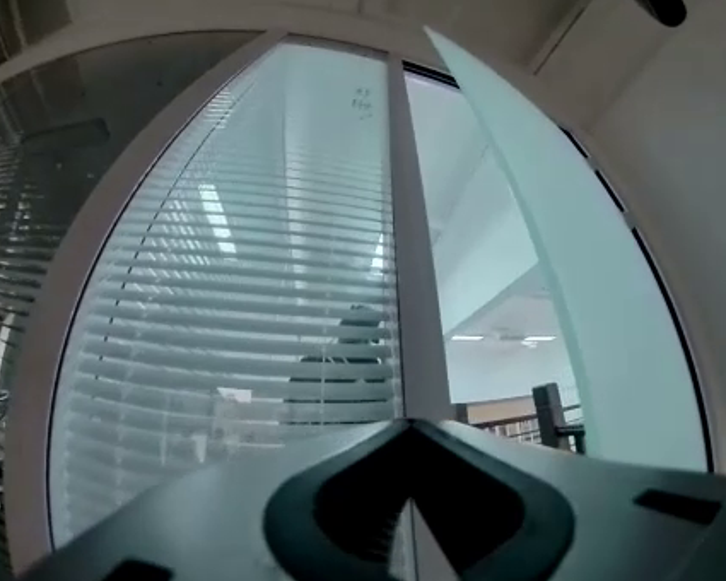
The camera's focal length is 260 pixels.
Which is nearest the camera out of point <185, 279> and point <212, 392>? Point <212, 392>.
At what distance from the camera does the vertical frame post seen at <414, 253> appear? Approx. 317 millimetres.
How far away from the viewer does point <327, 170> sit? Approx. 372 millimetres.
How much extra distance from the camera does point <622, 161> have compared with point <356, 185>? Approx. 453 millimetres.
